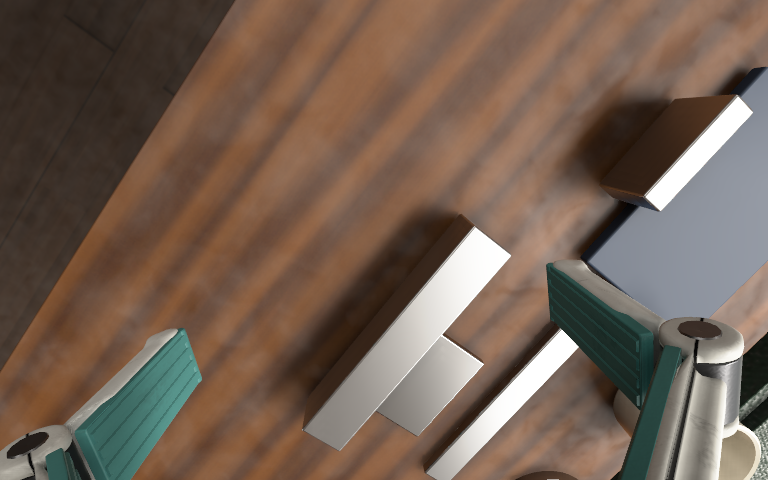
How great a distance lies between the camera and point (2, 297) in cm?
108.1

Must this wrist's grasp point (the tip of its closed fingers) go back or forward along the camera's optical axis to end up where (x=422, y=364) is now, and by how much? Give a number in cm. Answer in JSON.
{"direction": "forward", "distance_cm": 17.6}

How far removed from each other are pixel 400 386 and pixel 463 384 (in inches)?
2.10

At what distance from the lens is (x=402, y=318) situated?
0.966 ft

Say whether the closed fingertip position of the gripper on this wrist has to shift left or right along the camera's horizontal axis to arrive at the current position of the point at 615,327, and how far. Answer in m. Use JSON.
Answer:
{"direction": "right", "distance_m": 0.071}

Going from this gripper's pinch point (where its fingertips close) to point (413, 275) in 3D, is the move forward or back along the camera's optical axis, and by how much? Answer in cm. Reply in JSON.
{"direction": "forward", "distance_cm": 14.9}

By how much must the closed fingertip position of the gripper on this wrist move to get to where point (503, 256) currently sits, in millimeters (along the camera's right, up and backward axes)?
(88, 22, -117)

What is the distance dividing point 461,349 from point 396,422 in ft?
0.283

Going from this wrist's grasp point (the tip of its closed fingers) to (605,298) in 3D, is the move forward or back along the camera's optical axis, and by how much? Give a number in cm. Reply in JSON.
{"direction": "back", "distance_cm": 4.2}

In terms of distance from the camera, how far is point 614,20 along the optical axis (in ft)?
0.948

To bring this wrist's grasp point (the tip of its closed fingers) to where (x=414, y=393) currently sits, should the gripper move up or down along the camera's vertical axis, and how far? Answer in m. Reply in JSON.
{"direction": "down", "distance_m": 0.096}

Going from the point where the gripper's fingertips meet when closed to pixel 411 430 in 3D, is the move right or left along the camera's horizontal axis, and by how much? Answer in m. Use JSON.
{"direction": "right", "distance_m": 0.030}

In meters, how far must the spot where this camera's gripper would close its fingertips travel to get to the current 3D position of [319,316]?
0.175

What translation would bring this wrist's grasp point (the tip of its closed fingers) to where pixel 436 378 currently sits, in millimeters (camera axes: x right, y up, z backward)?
(50, -83, -180)

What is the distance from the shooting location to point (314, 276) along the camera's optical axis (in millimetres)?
326

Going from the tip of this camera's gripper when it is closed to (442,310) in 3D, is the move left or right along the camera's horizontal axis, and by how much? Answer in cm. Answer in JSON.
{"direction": "right", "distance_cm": 4.7}

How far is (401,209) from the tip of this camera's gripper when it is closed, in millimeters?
158

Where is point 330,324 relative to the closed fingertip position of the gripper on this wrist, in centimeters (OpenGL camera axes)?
(-3.7, -3.5, -16.9)

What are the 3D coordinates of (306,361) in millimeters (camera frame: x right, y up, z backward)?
(-64, -100, -346)

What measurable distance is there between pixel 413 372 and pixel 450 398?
42 millimetres
